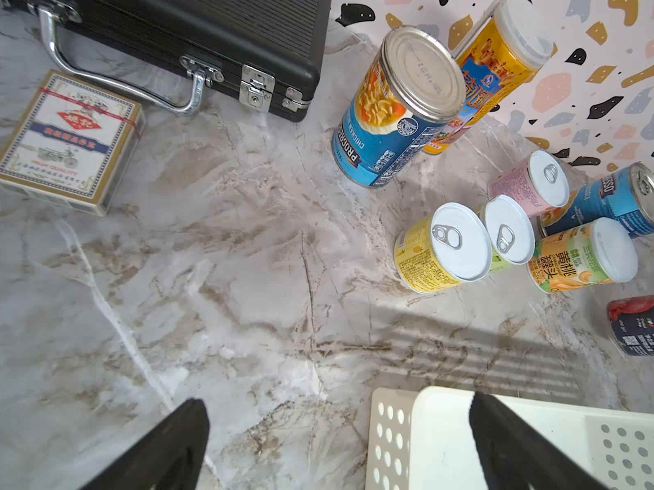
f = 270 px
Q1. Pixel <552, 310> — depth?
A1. ~36.8 centimeters

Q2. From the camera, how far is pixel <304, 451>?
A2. ~21.6 centimeters

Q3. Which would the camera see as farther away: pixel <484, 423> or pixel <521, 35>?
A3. Pixel <521, 35>

